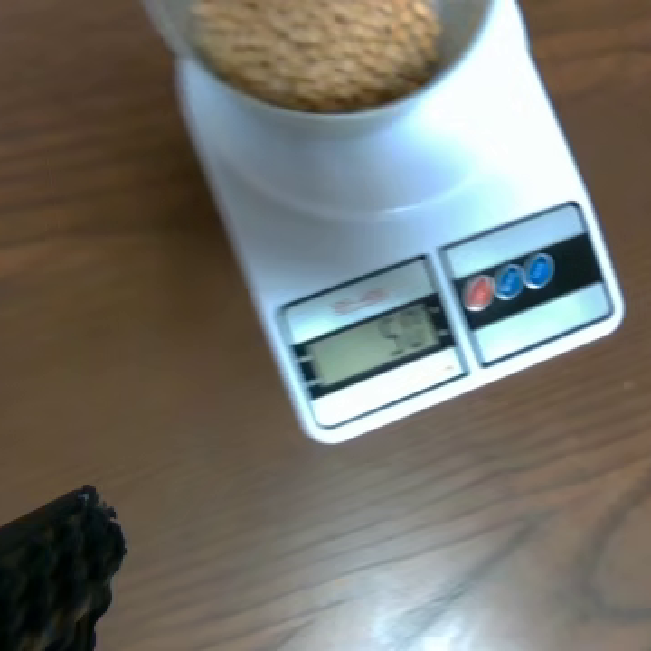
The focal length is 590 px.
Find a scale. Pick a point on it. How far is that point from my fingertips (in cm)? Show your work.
Where the fingertips would meet: at (392, 534), depth ≈ 9.5 cm
Scale: at (405, 210), depth ≈ 23.6 cm
Forward = object depth − fingertip depth = 23.6 − 9.5 = 14.1 cm
Right of the fingertips ≈ 0.4 cm
Down from the fingertips ≈ -8.0 cm
Straight-line distance = √(forward² + right² + down²) = √(14.1² + 0.4² + (-8.0)²) = 16.2 cm
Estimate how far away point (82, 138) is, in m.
0.261
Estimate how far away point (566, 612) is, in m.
0.265
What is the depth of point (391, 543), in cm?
25.9
